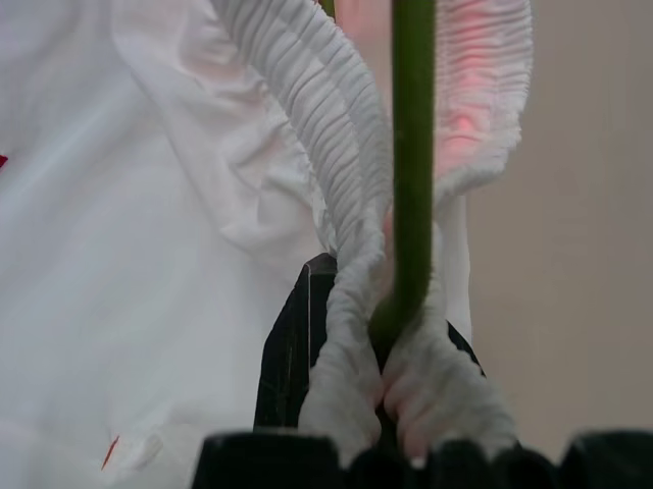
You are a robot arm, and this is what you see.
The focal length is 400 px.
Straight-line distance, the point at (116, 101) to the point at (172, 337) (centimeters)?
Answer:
13.0 cm
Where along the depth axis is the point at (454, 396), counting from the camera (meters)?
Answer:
0.078 m
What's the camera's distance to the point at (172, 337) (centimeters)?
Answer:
20.0 cm
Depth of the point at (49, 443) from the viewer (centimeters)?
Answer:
18.4 cm
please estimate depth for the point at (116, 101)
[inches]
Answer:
8.5 in
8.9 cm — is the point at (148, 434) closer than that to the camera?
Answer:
no
